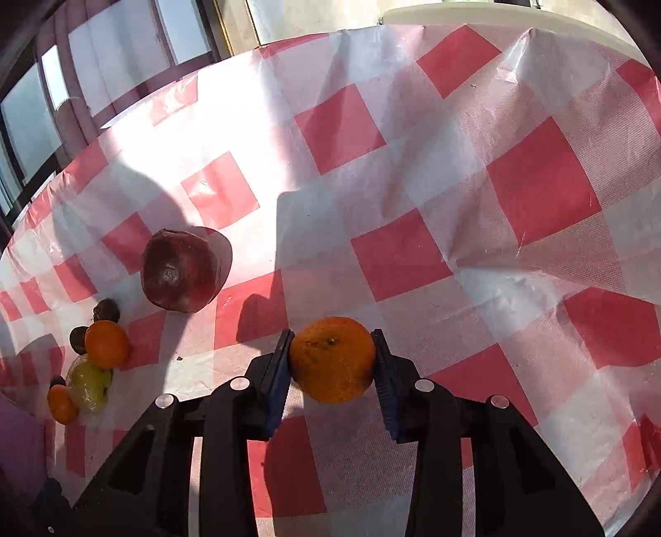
Say the depth of point <441, 279>. about 15.5 centimetres
Say the depth of the small orange at <332, 359>. about 9.1 centimetres
Say the depth of point <305, 485>. about 9.0 centimetres
Say the depth of point <414, 304>. about 14.8 centimetres
Say the depth of point <474, 359>. about 11.6 centimetres
Say the depth of point <407, 317>. about 14.3 centimetres
depth from camera for point <201, 399> about 7.2 centimetres
Could you estimate how far point <339, 417> is from the camera? about 11.3 centimetres
